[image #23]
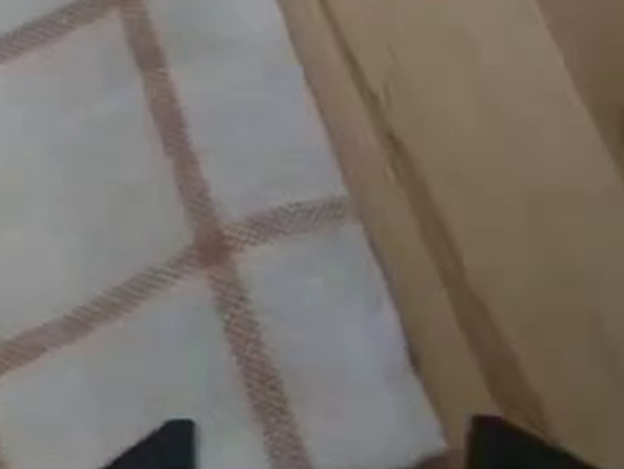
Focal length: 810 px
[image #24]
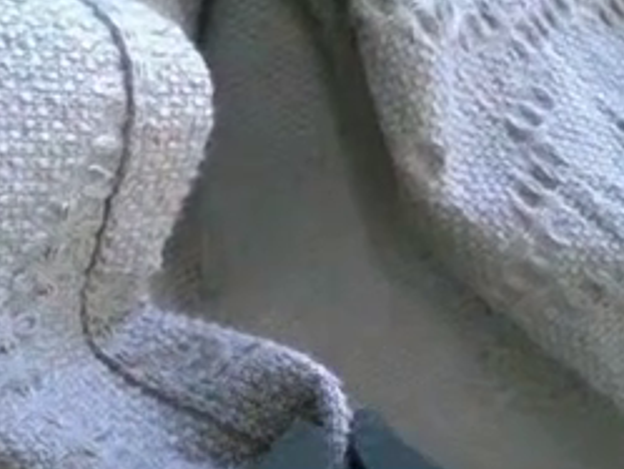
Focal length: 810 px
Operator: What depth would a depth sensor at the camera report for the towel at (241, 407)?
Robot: Roughly 10.2 cm
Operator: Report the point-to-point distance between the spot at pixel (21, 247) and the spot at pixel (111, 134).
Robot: Roughly 1.8 cm
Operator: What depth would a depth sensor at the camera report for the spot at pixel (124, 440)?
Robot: Roughly 9.7 cm
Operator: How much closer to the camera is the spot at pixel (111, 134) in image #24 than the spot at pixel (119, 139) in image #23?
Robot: 7.3 cm
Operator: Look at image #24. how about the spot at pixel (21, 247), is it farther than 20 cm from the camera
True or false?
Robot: False
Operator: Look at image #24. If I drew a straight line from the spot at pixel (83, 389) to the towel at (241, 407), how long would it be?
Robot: Roughly 2.0 cm
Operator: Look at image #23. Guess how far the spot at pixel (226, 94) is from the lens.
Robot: Roughly 17.6 cm
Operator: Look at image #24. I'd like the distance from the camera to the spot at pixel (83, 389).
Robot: Roughly 9.9 cm
